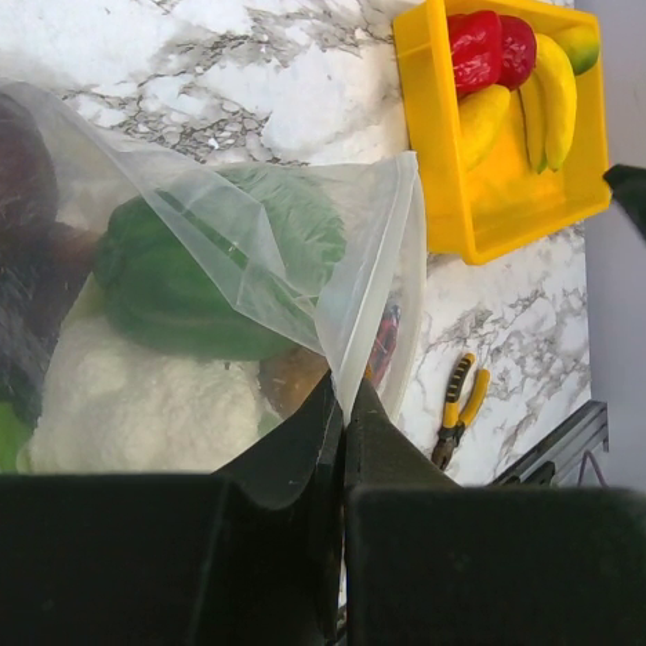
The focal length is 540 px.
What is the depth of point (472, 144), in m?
0.50
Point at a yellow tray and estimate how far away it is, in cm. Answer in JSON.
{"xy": [490, 210], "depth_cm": 63.1}
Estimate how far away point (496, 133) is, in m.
0.53
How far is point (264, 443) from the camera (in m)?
0.09
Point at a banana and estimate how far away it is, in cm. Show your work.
Position in the image: (554, 72)
Endpoints: (547, 36), (566, 155)
Apparent span = sqrt((566 - 547)^2 + (155 - 36)^2) = 121 px
Actual span: about 13.3 cm
Distance = focal length * actual span / apparent span = 540 * 13.3 / 121 = 59.4 cm
